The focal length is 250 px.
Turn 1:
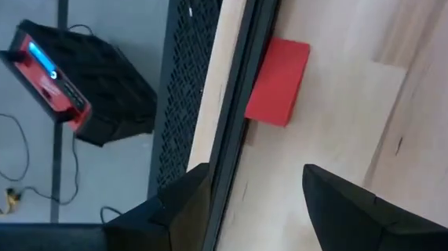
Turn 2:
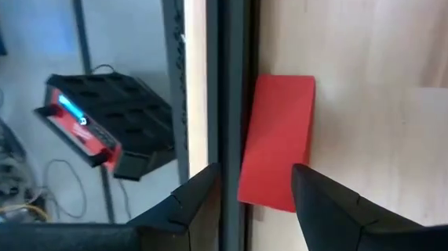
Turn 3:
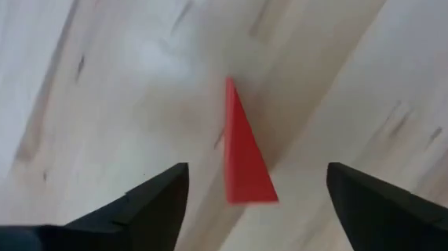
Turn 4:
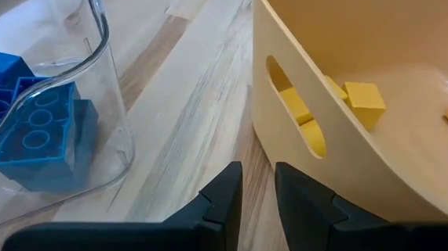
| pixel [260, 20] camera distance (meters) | 0.136 |
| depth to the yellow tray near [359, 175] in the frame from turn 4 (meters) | 0.086 |
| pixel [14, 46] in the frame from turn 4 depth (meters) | 0.245 |
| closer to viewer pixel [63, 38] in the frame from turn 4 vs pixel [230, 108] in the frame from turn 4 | pixel [230, 108] in the frame from turn 4 |
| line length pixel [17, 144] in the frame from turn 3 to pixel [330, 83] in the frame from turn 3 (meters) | 0.170 |
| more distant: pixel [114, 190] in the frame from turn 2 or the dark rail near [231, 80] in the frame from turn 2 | pixel [114, 190] in the frame from turn 2 |
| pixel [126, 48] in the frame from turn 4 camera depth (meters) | 0.251 |
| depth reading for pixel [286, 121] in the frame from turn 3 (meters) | 0.144 |
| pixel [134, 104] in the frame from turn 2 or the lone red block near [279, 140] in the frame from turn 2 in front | lone red block near [279, 140] in the frame from turn 2 |
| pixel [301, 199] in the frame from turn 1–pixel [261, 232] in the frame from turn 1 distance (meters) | 0.048 |
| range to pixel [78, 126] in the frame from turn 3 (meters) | 0.136 |
